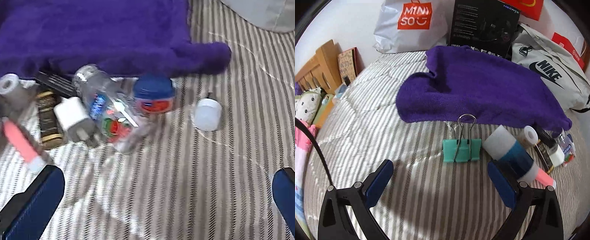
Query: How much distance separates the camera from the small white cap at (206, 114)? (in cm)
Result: 20.8cm
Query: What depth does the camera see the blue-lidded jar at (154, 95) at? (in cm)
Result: 20.8cm
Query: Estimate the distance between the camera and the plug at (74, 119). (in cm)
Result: 20.5cm
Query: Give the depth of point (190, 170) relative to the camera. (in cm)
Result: 19.8cm
